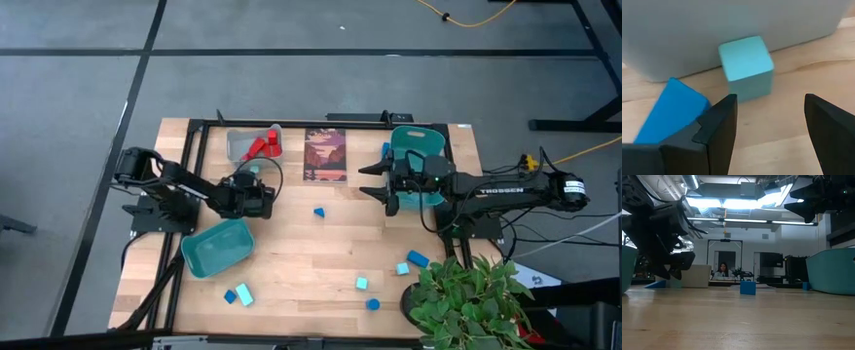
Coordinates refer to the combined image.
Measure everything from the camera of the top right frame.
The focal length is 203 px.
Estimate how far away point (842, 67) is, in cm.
17.6
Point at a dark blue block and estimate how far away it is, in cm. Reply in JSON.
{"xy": [673, 112], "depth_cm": 12.5}
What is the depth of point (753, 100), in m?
0.155
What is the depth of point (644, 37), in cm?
11.1
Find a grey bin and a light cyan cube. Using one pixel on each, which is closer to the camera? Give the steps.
Grey bin: at (711, 11), depth ≈ 11.2 cm
Light cyan cube: at (746, 67), depth ≈ 13.4 cm
Depths: 11.2 < 13.4
Answer: grey bin
